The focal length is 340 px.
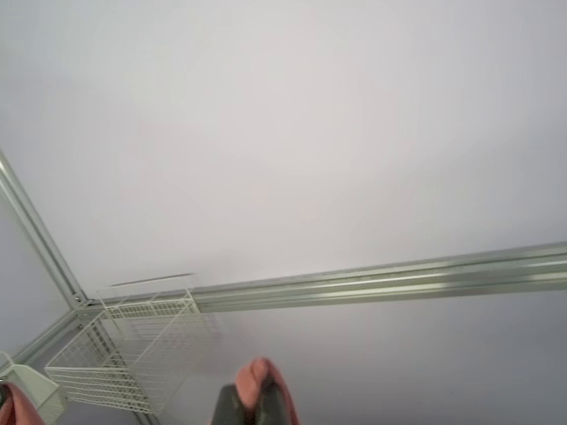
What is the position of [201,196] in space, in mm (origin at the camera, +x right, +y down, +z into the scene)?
(-125, -23, 499)

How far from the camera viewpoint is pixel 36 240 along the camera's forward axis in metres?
0.671

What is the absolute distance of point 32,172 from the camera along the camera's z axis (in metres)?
0.616

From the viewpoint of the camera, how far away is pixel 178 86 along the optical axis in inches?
17.15

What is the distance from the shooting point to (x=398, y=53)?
1.140 feet

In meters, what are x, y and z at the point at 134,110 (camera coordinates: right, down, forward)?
(-0.218, -0.138, 0.475)

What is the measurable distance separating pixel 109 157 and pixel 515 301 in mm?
580

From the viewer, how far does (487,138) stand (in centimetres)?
35.4

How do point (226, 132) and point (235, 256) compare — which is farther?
point (235, 256)

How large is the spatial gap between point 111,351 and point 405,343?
630 mm

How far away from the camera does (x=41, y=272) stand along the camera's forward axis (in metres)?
0.691

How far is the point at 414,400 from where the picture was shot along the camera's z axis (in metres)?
0.522

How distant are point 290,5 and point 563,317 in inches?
16.63

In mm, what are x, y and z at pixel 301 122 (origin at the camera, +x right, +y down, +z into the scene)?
(19, -99, 405)

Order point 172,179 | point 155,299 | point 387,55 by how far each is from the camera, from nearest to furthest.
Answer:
point 387,55 < point 172,179 < point 155,299

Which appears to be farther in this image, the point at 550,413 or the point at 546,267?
the point at 550,413

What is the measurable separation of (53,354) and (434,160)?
792 mm

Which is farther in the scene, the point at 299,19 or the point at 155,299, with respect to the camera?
the point at 155,299

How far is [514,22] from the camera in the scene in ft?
1.023

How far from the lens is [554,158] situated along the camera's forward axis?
344 millimetres

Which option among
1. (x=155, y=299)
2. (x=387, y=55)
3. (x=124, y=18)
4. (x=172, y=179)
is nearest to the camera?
(x=387, y=55)

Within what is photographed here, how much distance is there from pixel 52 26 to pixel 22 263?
460mm

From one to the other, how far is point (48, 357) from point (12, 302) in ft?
0.434
